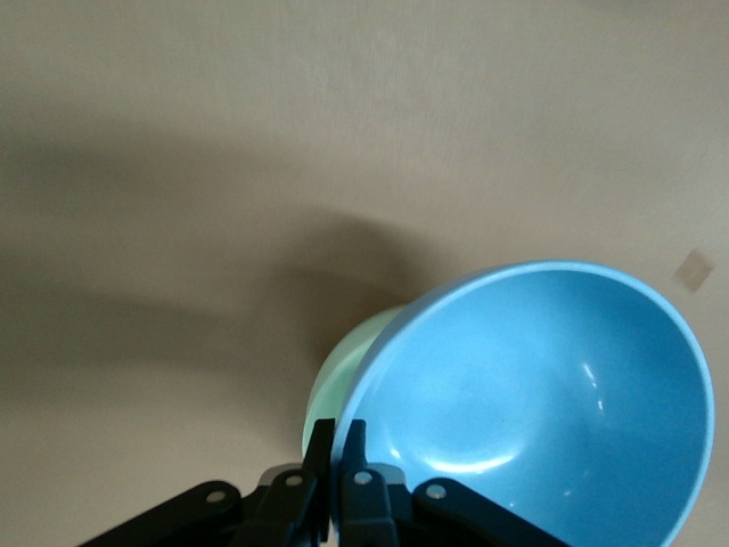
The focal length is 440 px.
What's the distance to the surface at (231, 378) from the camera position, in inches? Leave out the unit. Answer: 9.9
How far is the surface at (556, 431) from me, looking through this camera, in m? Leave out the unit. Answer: 0.184
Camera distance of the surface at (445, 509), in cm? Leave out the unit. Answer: 10.2
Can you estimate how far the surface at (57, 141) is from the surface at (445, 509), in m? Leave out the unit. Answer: 0.209
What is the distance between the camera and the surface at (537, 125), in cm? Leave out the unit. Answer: 24.3
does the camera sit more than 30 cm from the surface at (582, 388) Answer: no
